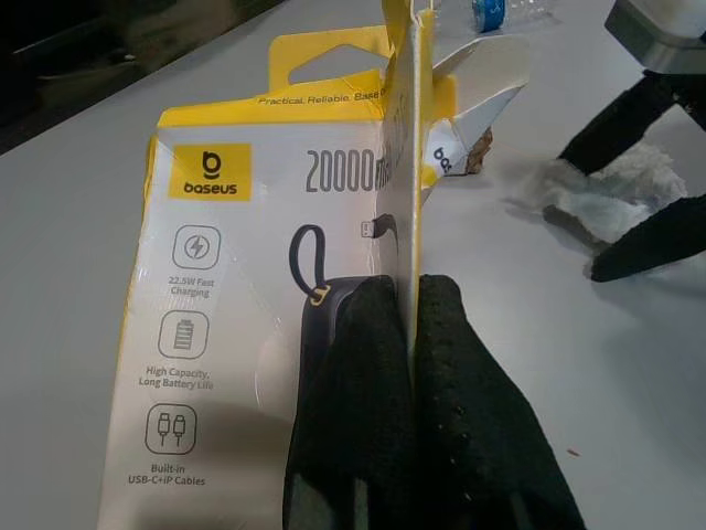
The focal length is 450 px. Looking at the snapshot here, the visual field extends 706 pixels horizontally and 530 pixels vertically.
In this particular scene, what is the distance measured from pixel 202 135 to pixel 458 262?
16.3 centimetres

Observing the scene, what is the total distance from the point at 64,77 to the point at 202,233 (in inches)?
43.77

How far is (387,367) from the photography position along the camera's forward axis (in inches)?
2.63

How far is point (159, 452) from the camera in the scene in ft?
0.37

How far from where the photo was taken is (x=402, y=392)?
2.51 inches

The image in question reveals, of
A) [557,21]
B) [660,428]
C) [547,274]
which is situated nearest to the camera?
[660,428]

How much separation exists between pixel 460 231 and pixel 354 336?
8.11 inches

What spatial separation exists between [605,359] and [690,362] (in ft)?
0.10

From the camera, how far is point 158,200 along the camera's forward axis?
0.411ft

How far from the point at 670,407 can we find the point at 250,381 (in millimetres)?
160

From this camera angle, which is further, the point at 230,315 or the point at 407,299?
the point at 230,315

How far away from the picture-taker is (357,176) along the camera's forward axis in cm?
12.8

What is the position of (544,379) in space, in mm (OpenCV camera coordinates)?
(81, 47, 191)

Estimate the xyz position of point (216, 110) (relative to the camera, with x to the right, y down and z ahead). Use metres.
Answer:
(-0.039, -0.044, 0.126)

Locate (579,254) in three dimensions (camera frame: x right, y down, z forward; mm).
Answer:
(118, -7, 235)

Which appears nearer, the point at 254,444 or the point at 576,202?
the point at 254,444

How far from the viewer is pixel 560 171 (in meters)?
0.27

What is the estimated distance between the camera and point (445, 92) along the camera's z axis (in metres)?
0.11

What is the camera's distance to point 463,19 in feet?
1.67

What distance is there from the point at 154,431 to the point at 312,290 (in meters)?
0.05

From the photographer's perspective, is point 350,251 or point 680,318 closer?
point 350,251

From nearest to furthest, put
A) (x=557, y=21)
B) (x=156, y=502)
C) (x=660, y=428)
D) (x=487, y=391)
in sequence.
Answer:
(x=487, y=391) → (x=156, y=502) → (x=660, y=428) → (x=557, y=21)

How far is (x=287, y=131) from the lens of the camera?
0.13 metres
